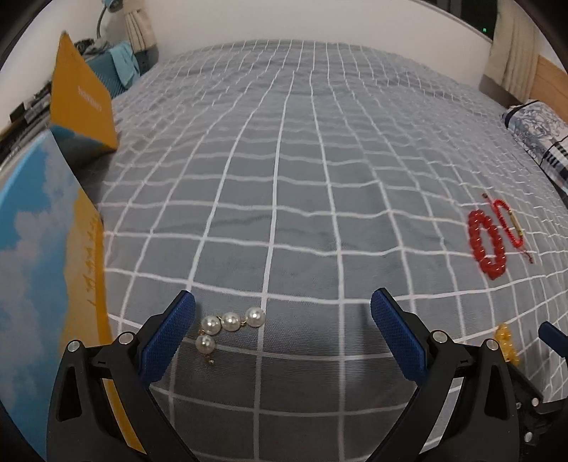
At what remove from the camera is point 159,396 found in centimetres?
8.7

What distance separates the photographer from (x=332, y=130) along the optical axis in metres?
0.268

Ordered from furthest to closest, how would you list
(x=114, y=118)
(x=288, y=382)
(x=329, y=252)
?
(x=114, y=118) > (x=329, y=252) > (x=288, y=382)

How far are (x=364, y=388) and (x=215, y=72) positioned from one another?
80.8cm

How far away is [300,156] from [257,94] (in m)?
0.286

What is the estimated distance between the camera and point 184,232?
157 mm

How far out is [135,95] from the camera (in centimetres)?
49.4

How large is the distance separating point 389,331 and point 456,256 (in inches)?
4.64

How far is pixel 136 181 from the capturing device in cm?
20.5

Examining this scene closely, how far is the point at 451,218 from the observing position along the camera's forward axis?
0.168 m

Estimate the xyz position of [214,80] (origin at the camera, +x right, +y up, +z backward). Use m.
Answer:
(-0.192, 0.433, -0.486)

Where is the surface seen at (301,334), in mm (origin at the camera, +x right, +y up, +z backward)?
(11, -59, -119)

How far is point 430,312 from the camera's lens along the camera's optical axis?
119mm

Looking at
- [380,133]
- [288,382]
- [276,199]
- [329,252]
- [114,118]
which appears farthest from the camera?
[114,118]

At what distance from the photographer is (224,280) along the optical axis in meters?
0.136

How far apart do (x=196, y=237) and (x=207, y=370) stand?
0.309 ft

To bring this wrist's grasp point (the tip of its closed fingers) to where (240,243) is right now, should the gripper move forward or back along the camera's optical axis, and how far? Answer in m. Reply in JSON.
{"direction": "forward", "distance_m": 0.022}

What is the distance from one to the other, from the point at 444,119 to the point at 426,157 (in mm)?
322

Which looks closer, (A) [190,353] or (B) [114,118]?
(A) [190,353]

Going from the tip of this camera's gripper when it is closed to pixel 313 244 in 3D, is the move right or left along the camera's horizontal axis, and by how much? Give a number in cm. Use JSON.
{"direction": "right", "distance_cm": 2.2}

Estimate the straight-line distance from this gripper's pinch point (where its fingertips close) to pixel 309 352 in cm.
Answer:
4.1

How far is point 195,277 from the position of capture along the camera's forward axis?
0.443ft

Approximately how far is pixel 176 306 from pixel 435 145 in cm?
38.6

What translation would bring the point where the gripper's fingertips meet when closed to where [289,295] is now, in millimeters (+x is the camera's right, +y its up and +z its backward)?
(4, -4, -1)

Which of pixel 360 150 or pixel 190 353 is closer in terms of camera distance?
pixel 190 353

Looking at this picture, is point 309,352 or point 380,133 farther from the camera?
point 380,133

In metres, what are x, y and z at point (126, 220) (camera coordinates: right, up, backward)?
(-0.147, 0.012, -0.167)
